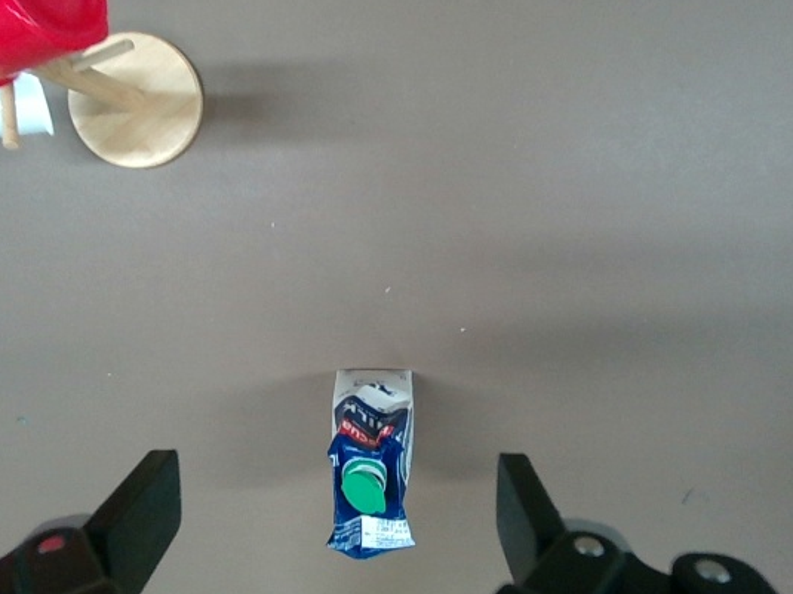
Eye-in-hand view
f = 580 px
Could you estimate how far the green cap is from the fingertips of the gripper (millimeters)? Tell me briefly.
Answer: The gap from the gripper tips to the green cap is around 237 mm.
